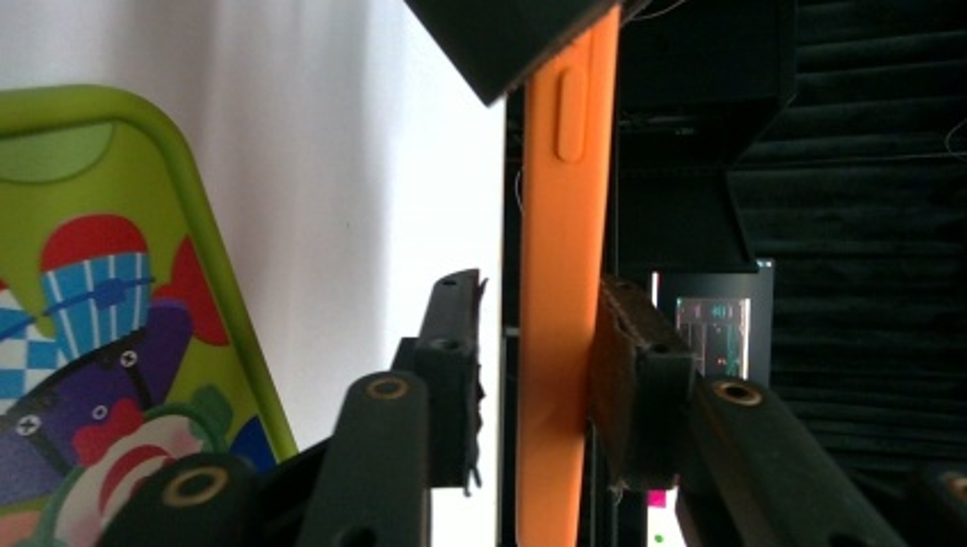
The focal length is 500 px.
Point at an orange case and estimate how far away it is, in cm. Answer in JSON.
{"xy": [569, 112], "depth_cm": 7.4}
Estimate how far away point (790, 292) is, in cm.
159.6
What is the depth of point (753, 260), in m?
1.27
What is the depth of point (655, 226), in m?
1.37
